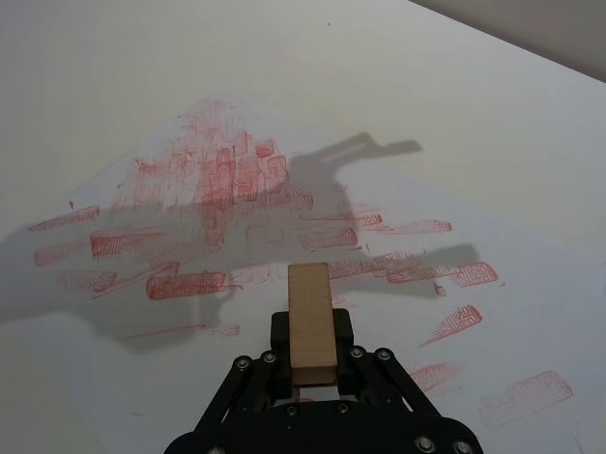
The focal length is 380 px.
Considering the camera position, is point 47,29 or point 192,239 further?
point 47,29

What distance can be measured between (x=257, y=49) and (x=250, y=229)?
0.154 meters

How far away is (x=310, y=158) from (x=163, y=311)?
11.8 centimetres

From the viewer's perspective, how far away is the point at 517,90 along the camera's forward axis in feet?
0.802

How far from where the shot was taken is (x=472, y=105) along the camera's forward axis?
0.238 metres

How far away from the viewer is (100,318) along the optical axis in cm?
19.8

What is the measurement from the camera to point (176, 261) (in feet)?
0.680

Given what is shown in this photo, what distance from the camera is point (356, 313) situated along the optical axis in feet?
0.592

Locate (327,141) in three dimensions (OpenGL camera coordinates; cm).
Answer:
(1.5, 5.2, -23.1)

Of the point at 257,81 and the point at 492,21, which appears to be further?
the point at 492,21

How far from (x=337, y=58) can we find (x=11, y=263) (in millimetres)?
249

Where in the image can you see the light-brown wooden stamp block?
[310,315]

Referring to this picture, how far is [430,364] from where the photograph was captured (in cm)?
16.4

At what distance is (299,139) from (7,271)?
0.190m

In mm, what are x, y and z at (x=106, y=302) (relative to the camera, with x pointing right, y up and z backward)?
(-105, -41, -202)

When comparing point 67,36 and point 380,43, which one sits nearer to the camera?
point 380,43

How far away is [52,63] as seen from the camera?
0.308 m

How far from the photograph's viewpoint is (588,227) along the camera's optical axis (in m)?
0.188
